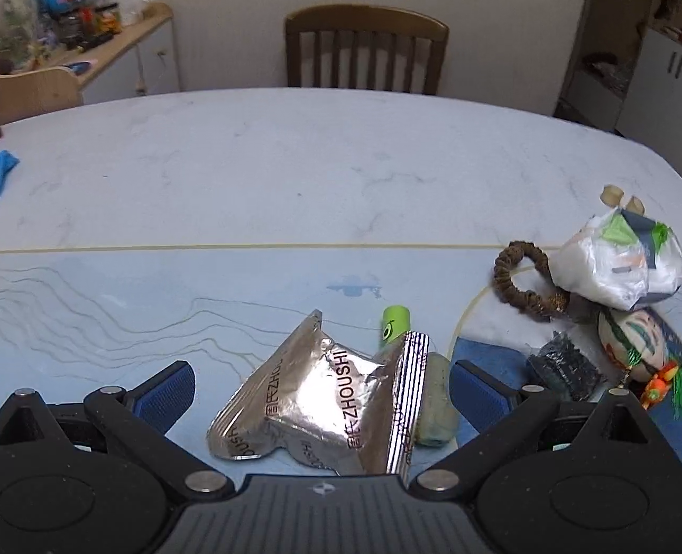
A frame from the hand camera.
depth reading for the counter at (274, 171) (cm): 36.6
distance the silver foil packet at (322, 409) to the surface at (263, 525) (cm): 13.2
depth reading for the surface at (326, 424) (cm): 17.5
